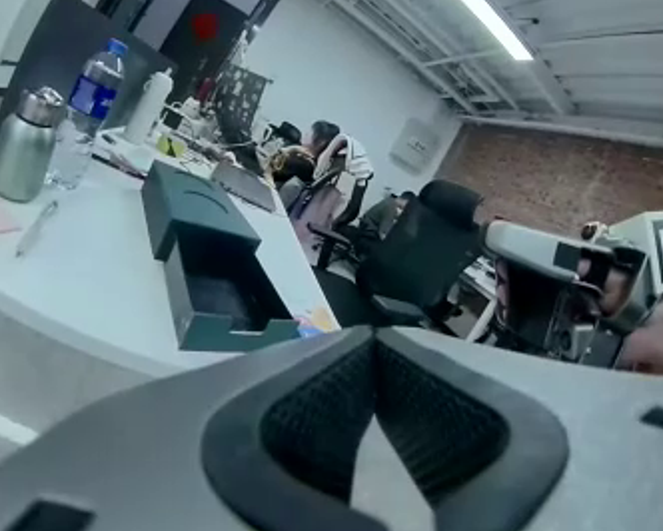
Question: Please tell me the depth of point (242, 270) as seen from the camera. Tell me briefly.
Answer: 1.6 ft from the camera.

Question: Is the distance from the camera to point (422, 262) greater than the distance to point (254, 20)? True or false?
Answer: false

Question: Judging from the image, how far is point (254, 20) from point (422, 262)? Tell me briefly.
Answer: roughly 11.3 ft

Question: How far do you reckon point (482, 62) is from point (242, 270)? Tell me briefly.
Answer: About 11.4 ft, straight-line.

